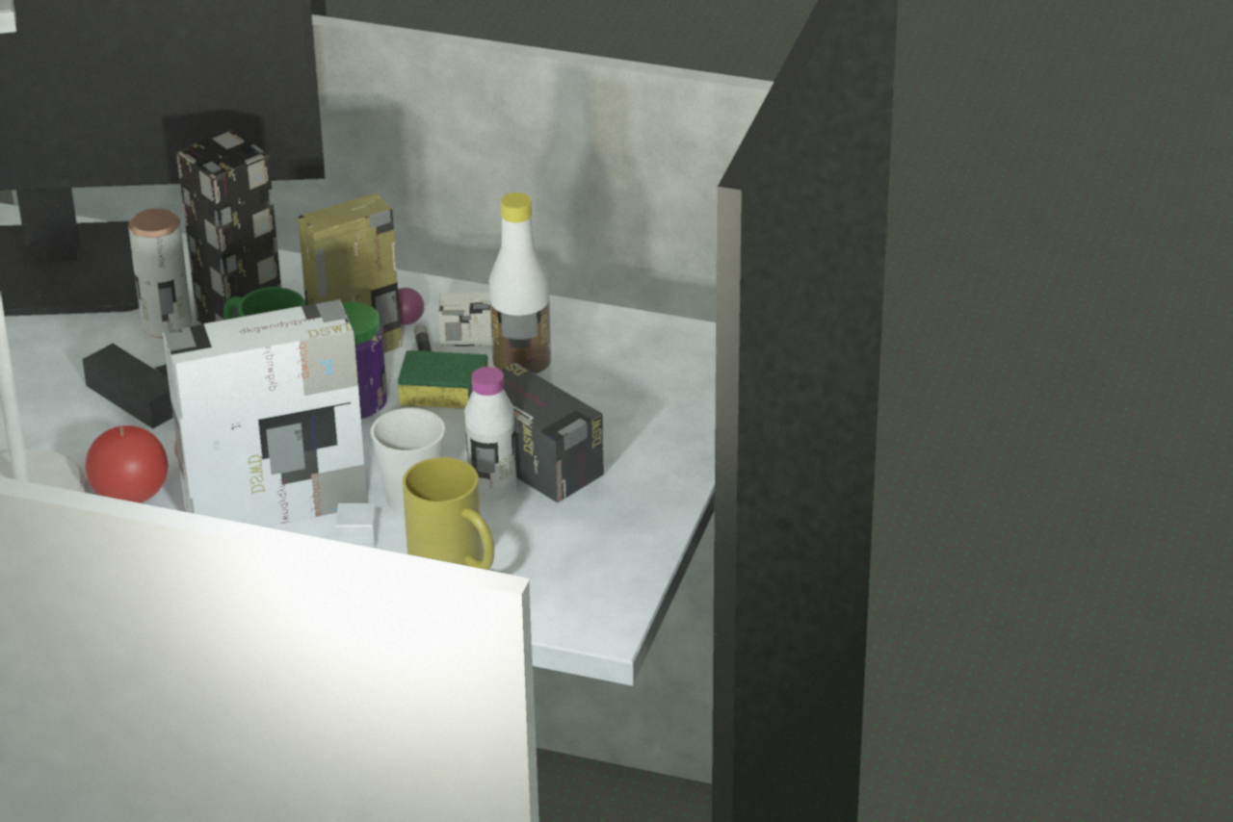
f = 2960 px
Q1. Depth to the cup seen at 405,447, please. Give it in feet.
A1. 9.5 ft.

Q2. What's the length of the vector from the cube seen at 356,525 to the cup seen at 405,447 in feet?
A2. 0.4 ft.

Q3. depth of the box seen at 464,320
Give it in feet.
A3. 10.1 ft.

Q4. Would you say point 91,268 is behind point 3,196, depth-wise, from the camera's view?
A4. No.

Q5. What distance separates point 449,560 from the camera in feet?
A5. 9.1 ft.

Q6. How far into the scene is the cube seen at 356,525, counting from the camera in feet?
A6. 9.2 ft.

